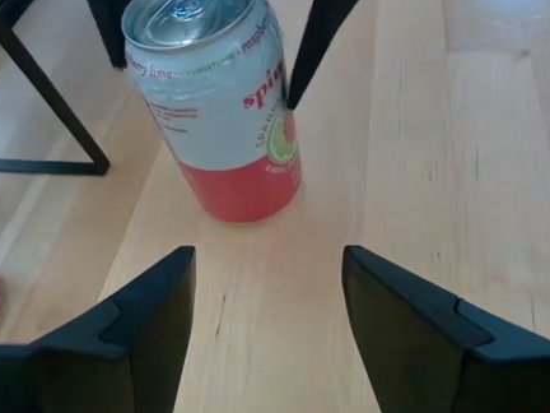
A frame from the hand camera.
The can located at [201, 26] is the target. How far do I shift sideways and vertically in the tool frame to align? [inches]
0.8 to the left / 2.4 up

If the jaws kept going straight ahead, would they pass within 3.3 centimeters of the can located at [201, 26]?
Nope.

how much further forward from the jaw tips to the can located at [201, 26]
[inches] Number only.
2.5

